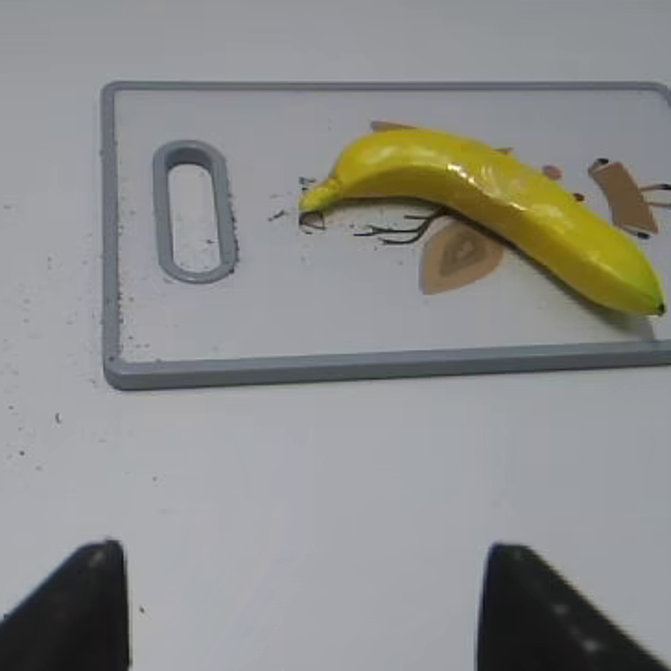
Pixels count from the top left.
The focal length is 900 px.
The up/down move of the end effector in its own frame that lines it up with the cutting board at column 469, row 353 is 2.8 inches down.
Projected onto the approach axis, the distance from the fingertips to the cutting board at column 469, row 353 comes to 12.2 inches.
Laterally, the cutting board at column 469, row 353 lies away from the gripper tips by 3.2 inches right.
